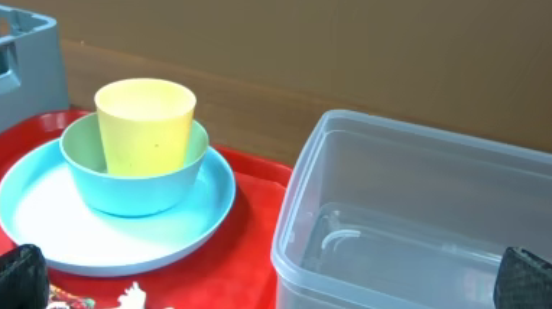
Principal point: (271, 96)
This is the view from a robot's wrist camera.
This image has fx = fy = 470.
Q: Find x, y, z, in inches, such that the cup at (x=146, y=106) is at the fingertip point plus (x, y, z) along the camera axes x right, y down, z forward.
A: (-3.8, -1.1, 10.7)
